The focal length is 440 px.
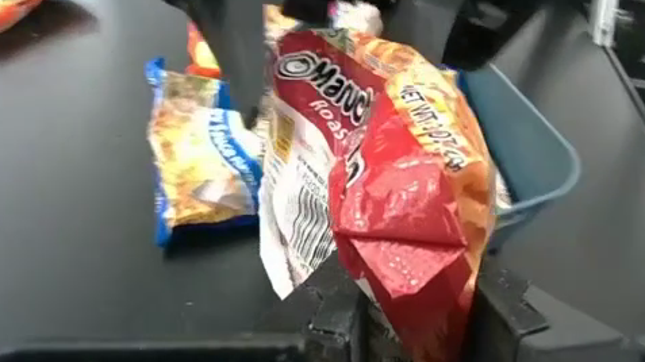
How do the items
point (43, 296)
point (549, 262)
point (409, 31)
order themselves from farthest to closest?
point (549, 262)
point (43, 296)
point (409, 31)

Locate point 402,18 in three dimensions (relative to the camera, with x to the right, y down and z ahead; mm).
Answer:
(30, -61, 159)

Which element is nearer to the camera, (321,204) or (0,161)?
(321,204)

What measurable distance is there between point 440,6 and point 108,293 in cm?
24.3

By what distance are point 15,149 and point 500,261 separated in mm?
360

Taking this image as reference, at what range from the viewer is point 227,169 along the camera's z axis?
11.40 inches

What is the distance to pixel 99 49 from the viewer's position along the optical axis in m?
0.418

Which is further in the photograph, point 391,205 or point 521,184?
point 521,184

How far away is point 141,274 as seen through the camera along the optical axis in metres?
0.280

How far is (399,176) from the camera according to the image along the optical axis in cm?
7.0

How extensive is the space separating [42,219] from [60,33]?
21.8 cm

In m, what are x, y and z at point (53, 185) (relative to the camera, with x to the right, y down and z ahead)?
(-0.184, 0.003, 0.318)

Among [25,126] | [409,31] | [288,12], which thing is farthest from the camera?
[25,126]

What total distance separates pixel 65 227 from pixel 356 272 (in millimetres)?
283

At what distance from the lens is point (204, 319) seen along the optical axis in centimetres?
26.5

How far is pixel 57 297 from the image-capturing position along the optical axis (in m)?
0.268

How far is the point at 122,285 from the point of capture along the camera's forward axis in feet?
0.903

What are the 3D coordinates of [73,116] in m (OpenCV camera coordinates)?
(-0.195, -0.051, 0.362)

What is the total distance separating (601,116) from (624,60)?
0.943ft

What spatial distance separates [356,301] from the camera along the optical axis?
69 mm

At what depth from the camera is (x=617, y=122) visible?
16.26 inches

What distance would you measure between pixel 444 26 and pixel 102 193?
264 mm

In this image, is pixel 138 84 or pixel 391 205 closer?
pixel 391 205
